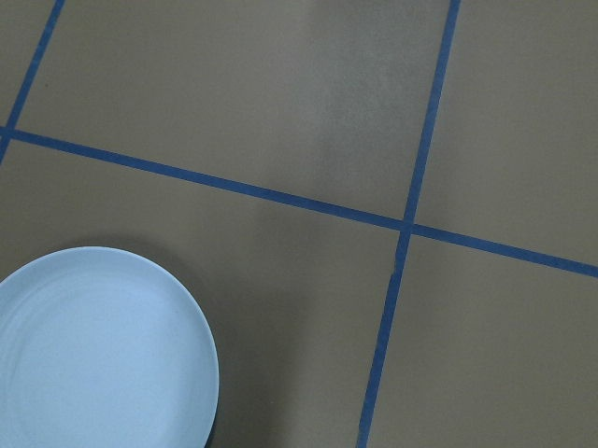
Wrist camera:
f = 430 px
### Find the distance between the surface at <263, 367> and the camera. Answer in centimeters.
38.3 cm.

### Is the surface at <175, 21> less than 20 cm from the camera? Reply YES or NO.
NO.

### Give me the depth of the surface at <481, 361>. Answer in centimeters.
38.0 cm.

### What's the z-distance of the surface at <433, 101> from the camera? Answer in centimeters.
42.4 cm.

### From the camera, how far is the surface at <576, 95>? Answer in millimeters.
422 mm.

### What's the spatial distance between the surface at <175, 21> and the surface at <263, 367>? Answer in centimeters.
35.6 cm.

